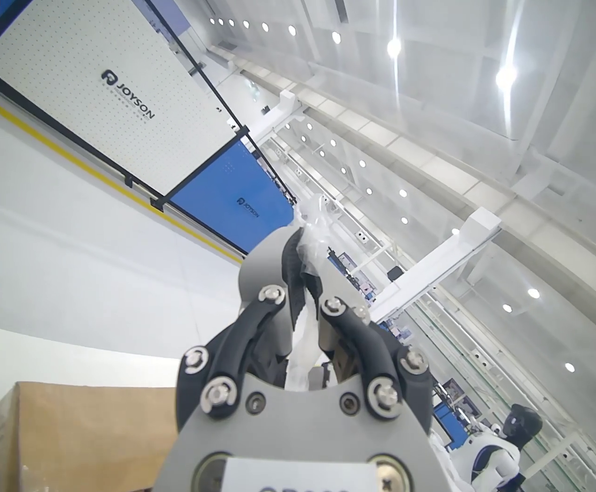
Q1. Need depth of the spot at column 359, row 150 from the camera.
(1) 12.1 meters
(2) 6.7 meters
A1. (2) 6.7 meters

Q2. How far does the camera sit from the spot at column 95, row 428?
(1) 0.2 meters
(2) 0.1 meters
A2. (1) 0.2 meters

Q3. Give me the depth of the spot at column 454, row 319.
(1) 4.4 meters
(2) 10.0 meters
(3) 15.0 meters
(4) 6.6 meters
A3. (4) 6.6 meters

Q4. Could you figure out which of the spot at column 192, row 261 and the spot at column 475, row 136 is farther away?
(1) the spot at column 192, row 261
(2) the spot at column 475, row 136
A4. (2) the spot at column 475, row 136

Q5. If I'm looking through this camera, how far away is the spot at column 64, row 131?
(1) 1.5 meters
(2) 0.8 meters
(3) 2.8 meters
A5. (1) 1.5 meters

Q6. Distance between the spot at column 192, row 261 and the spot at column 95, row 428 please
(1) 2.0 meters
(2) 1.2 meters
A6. (1) 2.0 meters

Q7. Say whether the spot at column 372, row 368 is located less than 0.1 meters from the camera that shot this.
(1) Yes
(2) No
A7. (1) Yes

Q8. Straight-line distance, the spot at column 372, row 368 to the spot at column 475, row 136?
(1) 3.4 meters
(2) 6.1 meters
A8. (2) 6.1 meters

